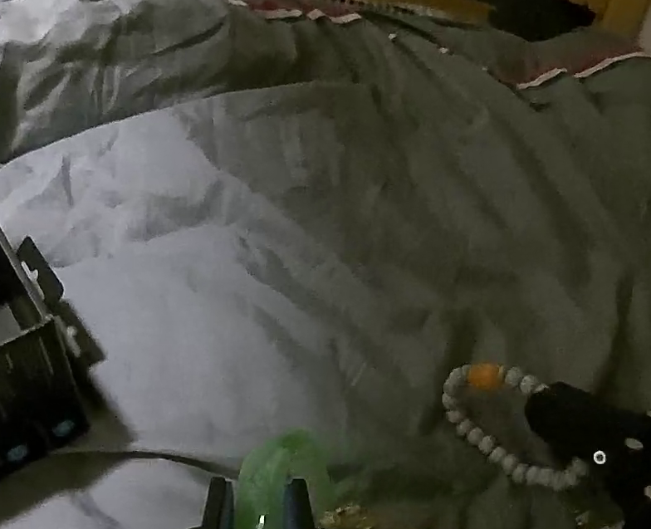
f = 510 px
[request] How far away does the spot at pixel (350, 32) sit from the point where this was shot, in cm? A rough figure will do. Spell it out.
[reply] forty-eight centimetres
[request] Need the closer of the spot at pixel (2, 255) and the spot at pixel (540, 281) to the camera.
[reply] the spot at pixel (2, 255)
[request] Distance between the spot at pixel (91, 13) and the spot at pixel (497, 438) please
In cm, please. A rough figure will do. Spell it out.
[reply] thirty-six centimetres
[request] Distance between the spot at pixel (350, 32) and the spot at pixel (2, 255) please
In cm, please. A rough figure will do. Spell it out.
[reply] forty-one centimetres
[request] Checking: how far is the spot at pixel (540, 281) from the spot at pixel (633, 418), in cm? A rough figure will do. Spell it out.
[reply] fourteen centimetres
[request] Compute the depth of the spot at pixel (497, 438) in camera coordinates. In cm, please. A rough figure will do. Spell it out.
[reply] twenty-two centimetres
